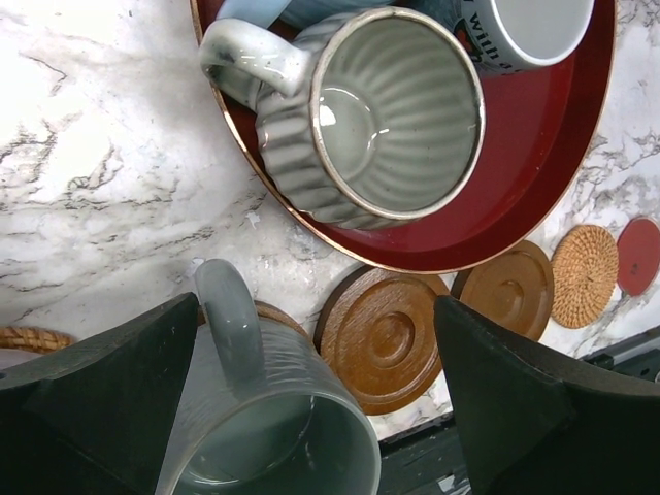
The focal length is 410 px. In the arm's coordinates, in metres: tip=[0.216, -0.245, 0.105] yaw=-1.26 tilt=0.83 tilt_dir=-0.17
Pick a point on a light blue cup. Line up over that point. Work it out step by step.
Light blue cup: at (301, 14)
Where the gripper would land: (246, 261)
Gap right in the image ~ 0.021 m
Gap up in the image ~ 0.124 m
Image right, in the arm's axes = (cos(yaw), sin(yaw)) = (cos(-1.26), sin(-1.26)) = (0.306, -0.952)
Image up, in the arm's axes = (-sin(yaw), cos(yaw)) = (0.952, 0.306)
Move = gap right * image right + gap up * image up = 0.021 * (0.306, -0.952) + 0.124 * (0.952, 0.306) = (0.124, 0.018) m
New position = tip + move = (0.216, -0.245) + (0.124, 0.018) = (0.340, -0.227) m
Distance to move = sqrt(0.124**2 + 0.018**2) = 0.125 m
Already lined up (within 0.02 m)? 0.125 >= 0.02, so no
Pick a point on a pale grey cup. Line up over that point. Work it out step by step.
Pale grey cup: at (367, 105)
Where the gripper would land: (246, 261)
Gap right in the image ~ 0.071 m
Gap up in the image ~ 0.090 m
Image right, in the arm's axes = (cos(yaw), sin(yaw)) = (cos(-1.26), sin(-1.26)) = (0.306, -0.952)
Image up, in the arm's axes = (-sin(yaw), cos(yaw)) = (0.952, 0.306)
Move = gap right * image right + gap up * image up = 0.071 * (0.306, -0.952) + 0.090 * (0.952, 0.306) = (0.107, -0.040) m
New position = tip + move = (0.216, -0.245) + (0.107, -0.040) = (0.323, -0.285) m
Distance to move = sqrt(0.107**2 + (-0.040)**2) = 0.114 m
Already lined up (within 0.02 m)? 0.114 >= 0.02, so no
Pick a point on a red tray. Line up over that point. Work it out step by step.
Red tray: at (543, 112)
Where the gripper would land: (246, 261)
Gap right in the image ~ 0.234 m
Gap up in the image ~ 0.100 m
Image right, in the arm's axes = (cos(yaw), sin(yaw)) = (cos(-1.26), sin(-1.26)) = (0.306, -0.952)
Image up, in the arm's axes = (-sin(yaw), cos(yaw)) = (0.952, 0.306)
Move = gap right * image right + gap up * image up = 0.234 * (0.306, -0.952) + 0.100 * (0.952, 0.306) = (0.167, -0.192) m
New position = tip + move = (0.216, -0.245) + (0.167, -0.192) = (0.383, -0.437) m
Distance to move = sqrt(0.167**2 + (-0.192)**2) = 0.254 m
Already lined up (within 0.02 m)? 0.254 >= 0.02, so no
